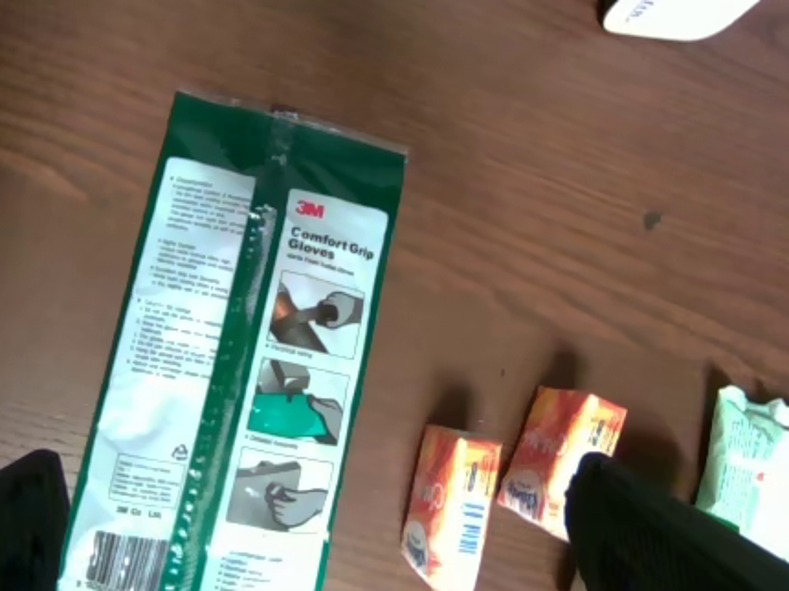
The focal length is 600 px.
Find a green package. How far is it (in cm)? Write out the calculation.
Pixel: (204, 503)
Edge pixels: (114, 345), (358, 394)
Apparent span = sqrt((358 - 114)**2 + (394 - 345)**2) = 249 px
Physical span ~ 13.4 cm
Distance = focal length * physical span / apparent span = 600 * 13.4 / 249 = 32.3 cm
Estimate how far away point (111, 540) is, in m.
0.297
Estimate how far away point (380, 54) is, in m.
0.365
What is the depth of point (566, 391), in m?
0.330
